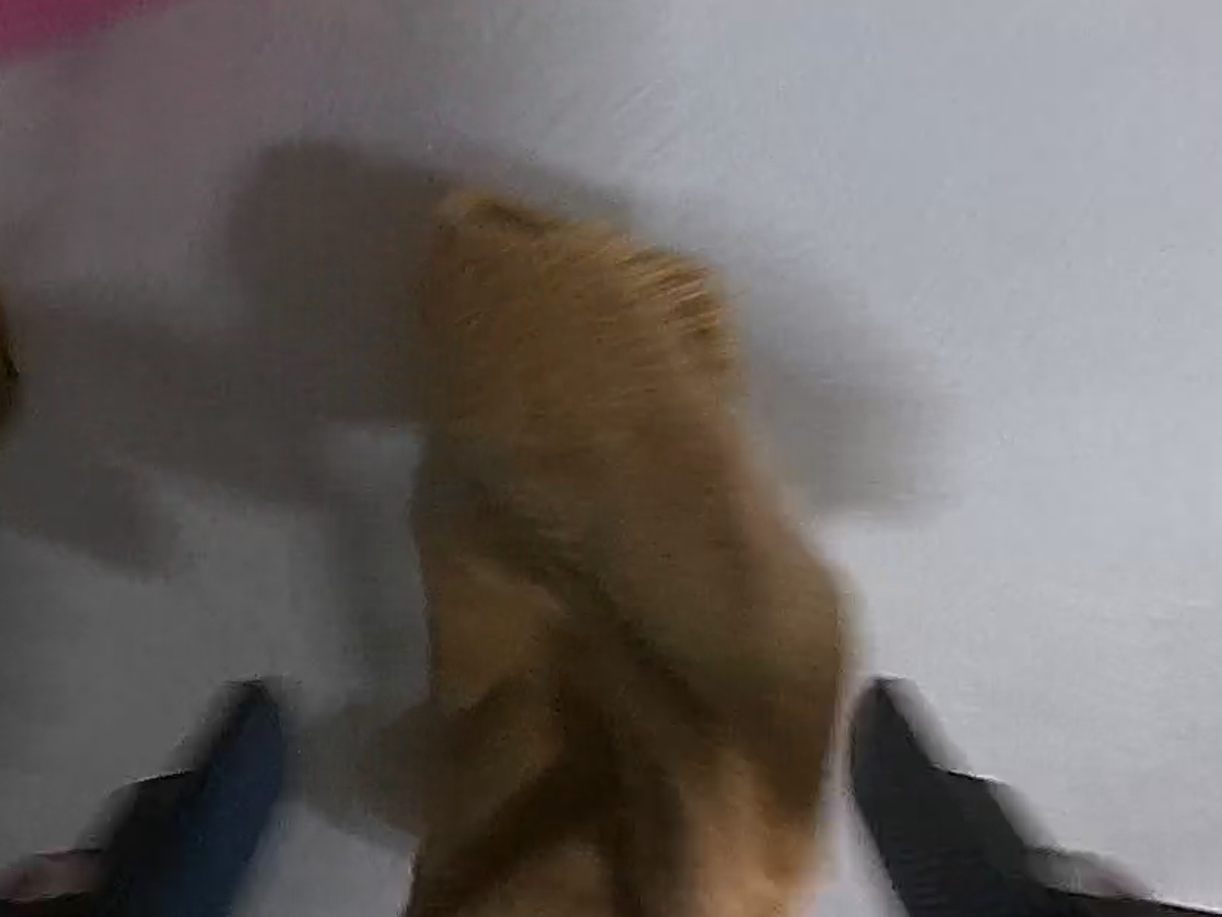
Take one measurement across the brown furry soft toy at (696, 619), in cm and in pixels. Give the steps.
Physical size ≈ 6.2 cm
Edge pixels: (425, 612), (853, 624)
Apparent size = √((853 − 425)² + (624 − 612)²) = 428 px
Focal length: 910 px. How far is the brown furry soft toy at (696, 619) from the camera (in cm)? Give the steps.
Distance from the camera = focal length × physical size ÷ apparent size = 910 × 6.2 ÷ 428 = 13.2 cm
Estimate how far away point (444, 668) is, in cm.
13.4
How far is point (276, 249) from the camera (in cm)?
15.4
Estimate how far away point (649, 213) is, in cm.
14.5
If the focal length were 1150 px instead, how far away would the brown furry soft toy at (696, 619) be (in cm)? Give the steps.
Distance from the camera = focal length × physical size ÷ apparent size = 1150 × 6.2 ÷ 428 = 16.7 cm
